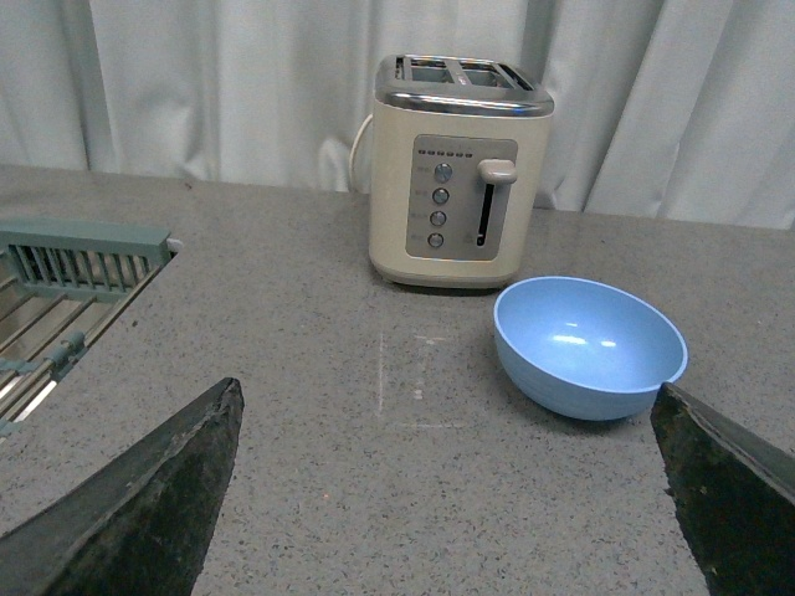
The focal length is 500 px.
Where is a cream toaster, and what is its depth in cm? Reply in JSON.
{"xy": [460, 123], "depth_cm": 40.0}
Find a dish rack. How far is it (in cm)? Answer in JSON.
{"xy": [70, 273], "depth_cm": 59.8}
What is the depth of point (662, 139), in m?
0.629
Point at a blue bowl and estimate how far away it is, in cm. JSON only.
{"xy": [589, 350], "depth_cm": 41.9}
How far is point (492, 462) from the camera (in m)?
0.326
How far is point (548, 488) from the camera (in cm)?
31.1
